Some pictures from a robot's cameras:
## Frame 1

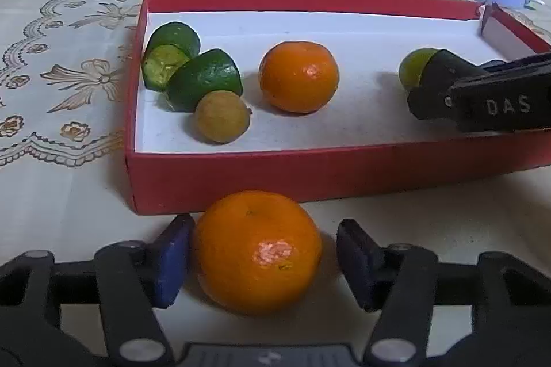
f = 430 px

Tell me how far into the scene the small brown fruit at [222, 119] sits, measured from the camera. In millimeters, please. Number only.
205

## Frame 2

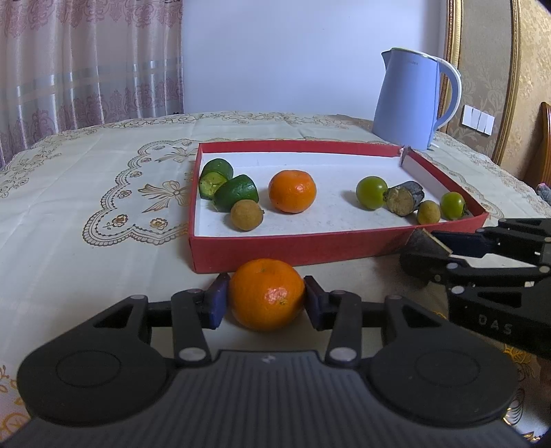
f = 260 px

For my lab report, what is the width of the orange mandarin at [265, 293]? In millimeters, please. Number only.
38

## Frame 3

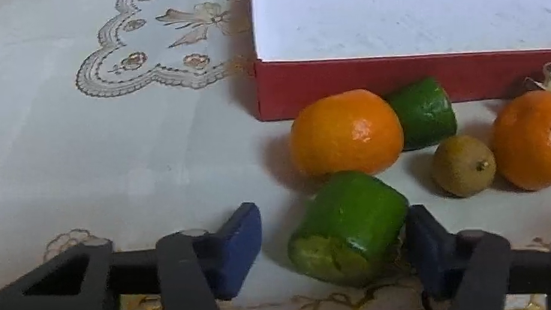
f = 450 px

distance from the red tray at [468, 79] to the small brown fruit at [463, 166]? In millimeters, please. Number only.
65

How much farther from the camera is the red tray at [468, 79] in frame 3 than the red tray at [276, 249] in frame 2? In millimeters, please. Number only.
52

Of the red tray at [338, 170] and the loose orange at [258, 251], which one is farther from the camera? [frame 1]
red tray

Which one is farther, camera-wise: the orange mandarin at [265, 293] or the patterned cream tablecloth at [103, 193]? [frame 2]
patterned cream tablecloth

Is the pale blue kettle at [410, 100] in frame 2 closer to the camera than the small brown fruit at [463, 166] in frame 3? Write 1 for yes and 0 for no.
0

